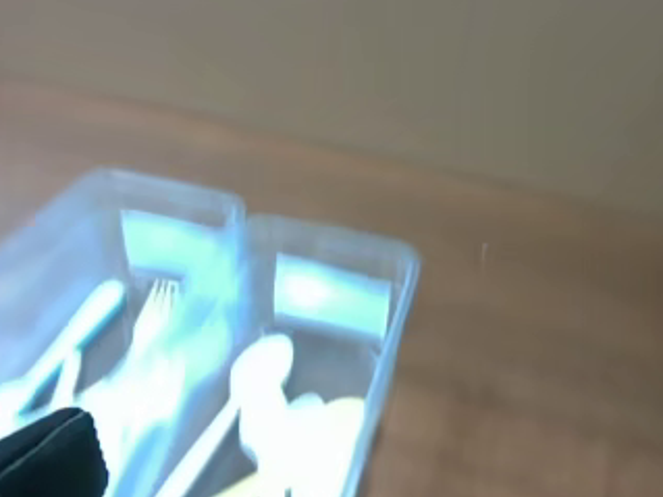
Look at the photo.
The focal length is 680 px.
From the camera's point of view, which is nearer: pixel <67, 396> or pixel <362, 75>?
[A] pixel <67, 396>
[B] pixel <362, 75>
A
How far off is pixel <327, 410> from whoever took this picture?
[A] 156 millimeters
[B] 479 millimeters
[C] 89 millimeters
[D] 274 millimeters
B
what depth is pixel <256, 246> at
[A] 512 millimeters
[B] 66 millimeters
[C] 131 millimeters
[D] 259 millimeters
A
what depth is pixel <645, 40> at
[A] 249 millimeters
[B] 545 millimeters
B
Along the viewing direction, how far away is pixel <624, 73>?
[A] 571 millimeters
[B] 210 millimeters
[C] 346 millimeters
A
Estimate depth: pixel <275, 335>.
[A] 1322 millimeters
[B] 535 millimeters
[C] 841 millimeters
B
